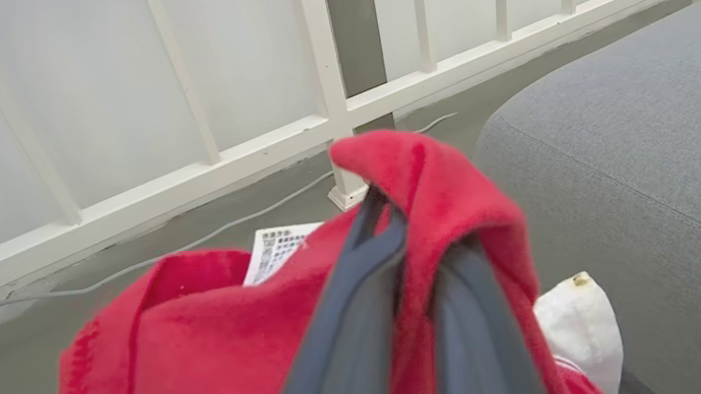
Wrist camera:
> Report the depth value at pixel x=513, y=145. [centimetres]
58.7
> Compute the depth of pixel x=504, y=136 in camera coordinates. [centimetres]
60.2
> What is the distance between the camera and pixel x=113, y=86 in centimetres?
87.2
